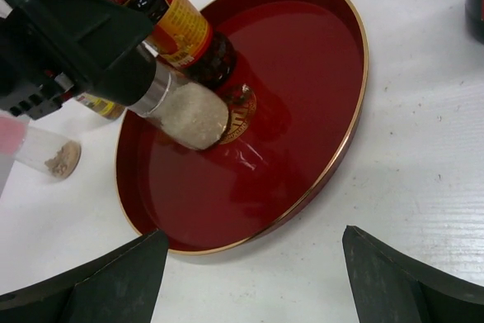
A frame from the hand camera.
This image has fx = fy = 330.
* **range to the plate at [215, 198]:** 31.0 centimetres
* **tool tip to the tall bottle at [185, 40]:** 23.8 centimetres
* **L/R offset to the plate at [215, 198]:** left 4.1 centimetres
